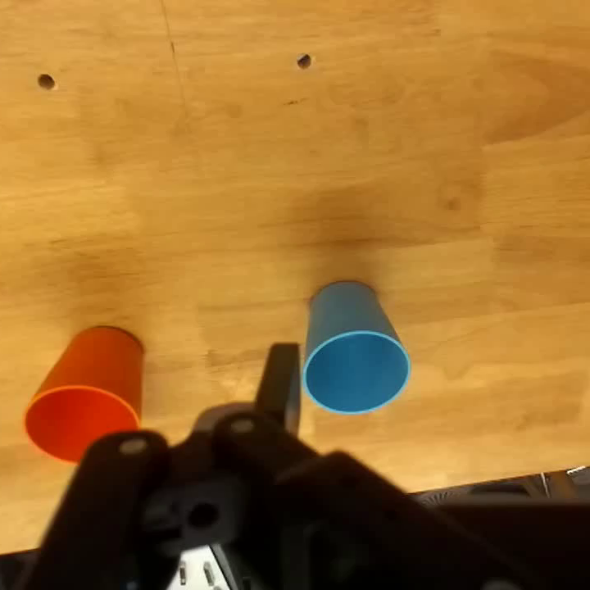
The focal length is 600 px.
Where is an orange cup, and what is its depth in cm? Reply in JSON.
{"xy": [83, 406], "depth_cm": 47.5}
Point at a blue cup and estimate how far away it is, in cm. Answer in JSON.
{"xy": [357, 359], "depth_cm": 49.2}
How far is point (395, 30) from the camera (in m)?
0.384
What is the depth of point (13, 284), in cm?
44.7
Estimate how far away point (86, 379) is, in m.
0.412
